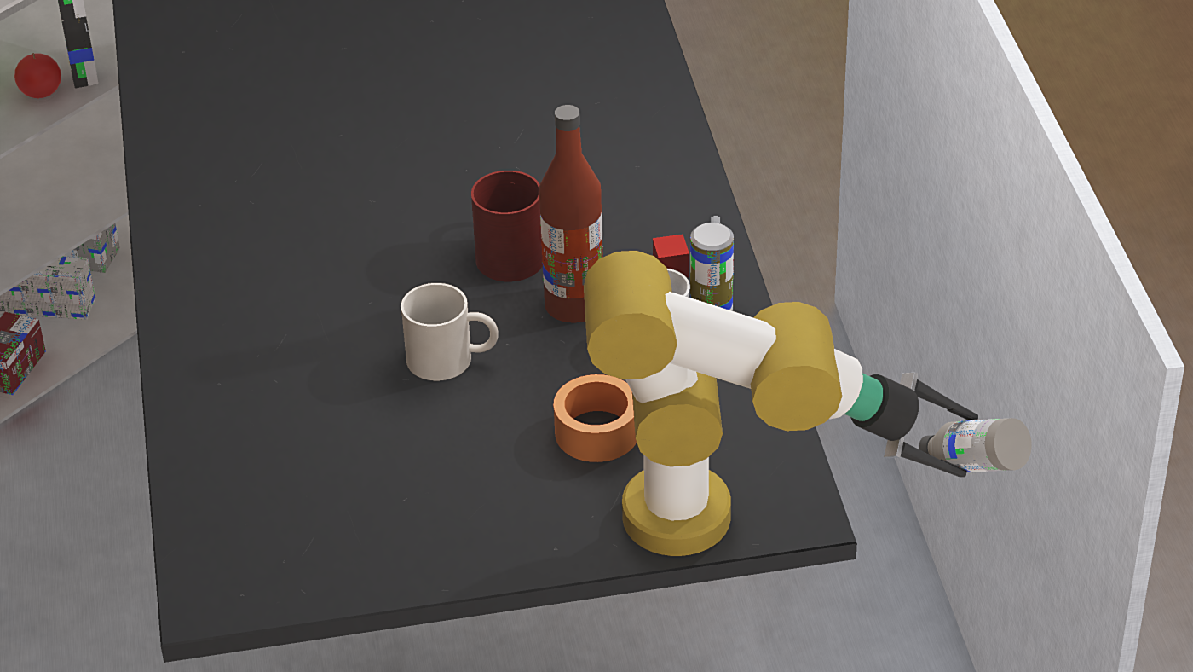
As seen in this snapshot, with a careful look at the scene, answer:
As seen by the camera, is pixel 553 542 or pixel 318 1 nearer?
pixel 553 542

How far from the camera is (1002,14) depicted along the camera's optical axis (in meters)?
5.236

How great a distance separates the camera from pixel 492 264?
336.6 centimetres

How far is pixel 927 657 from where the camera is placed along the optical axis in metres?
3.977

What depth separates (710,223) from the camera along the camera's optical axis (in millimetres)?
3246

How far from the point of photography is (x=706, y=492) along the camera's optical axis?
3.003 m

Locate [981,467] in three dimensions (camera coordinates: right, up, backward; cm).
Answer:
(43.3, -14.8, -295.9)

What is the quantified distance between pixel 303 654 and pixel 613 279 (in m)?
1.390

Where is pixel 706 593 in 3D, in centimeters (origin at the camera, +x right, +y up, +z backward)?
(17.0, -40.0, -408.5)

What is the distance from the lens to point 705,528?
2.992m

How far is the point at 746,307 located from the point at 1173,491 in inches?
47.09

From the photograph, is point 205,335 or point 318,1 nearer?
point 205,335

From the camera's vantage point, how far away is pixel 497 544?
9.939 ft

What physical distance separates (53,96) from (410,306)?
4.107 ft

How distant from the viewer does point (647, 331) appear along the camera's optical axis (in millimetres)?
2790

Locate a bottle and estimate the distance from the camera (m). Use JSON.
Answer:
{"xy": [568, 221], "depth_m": 3.208}

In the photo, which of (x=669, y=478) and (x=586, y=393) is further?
(x=586, y=393)

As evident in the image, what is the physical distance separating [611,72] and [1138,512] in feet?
3.465
